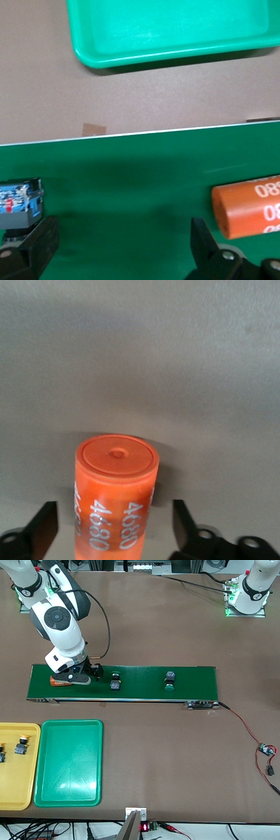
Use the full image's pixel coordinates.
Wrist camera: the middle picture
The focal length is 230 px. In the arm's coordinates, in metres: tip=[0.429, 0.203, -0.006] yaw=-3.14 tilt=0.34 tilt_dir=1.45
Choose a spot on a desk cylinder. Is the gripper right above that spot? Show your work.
Desk cylinder: pixel (116, 472)
Where the gripper would land: (116, 503)
Offset right in the image ≈ 0.006 m
Offset up in the image ≈ 0.055 m
Image right, in the arm's axes = (cos(yaw), sin(yaw)) = (cos(-3.14), sin(-3.14)) = (-1.000, -0.002)
Image up, in the arm's axes = (-sin(yaw), cos(yaw)) = (0.002, -1.000)
Move = offset right * image right + offset up * image up = 0.006 * (-1.000, -0.002) + 0.055 * (0.002, -1.000) = (-0.006, -0.055) m
Target = tip + move = (0.429, 0.203) + (-0.006, -0.055) = (0.423, 0.148) m
Distance to move = sqrt((-0.006)^2 + (-0.055)^2) = 0.055 m
Lined up (within 0.02 m)? 0.055 >= 0.02, so no
